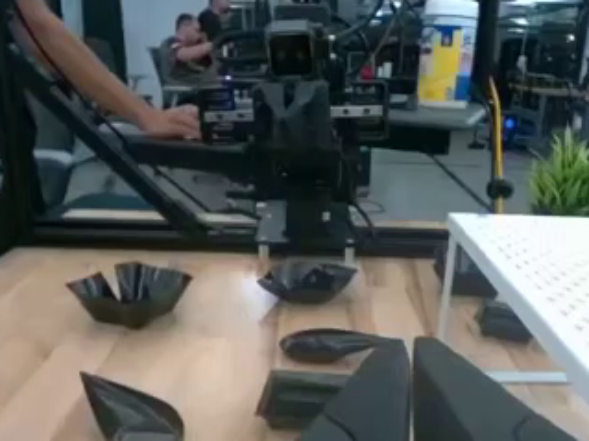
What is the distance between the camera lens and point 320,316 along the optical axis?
584 millimetres

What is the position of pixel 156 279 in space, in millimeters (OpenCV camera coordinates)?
(-132, 58, 592)

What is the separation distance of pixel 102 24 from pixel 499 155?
484.4cm

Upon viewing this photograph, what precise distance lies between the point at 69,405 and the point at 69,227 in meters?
0.402

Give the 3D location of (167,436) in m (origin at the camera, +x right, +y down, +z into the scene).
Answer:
(-0.081, 0.140, 0.388)

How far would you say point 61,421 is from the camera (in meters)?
0.415

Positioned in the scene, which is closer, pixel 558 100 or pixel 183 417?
pixel 183 417

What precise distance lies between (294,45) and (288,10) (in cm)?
5.1

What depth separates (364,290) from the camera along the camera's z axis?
0.656 meters

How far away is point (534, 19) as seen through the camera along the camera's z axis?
16.453 feet

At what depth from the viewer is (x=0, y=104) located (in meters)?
0.726

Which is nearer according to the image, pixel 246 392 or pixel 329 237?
pixel 246 392

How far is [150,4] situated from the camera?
16.920 ft

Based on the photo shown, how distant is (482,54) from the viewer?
4.452 ft

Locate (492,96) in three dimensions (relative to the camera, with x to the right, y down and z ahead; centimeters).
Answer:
(46.6, -29.0, 138.3)

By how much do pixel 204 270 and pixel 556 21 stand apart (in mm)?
5136

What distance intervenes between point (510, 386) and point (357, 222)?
436 mm

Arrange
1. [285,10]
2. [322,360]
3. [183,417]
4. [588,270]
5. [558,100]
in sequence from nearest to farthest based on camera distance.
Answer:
[588,270], [183,417], [322,360], [285,10], [558,100]

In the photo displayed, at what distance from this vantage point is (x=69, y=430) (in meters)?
0.406

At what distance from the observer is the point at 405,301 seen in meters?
0.624

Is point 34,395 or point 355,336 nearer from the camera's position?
point 34,395

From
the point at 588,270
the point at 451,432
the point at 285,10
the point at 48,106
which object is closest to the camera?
the point at 451,432

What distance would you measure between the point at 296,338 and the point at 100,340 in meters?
0.171
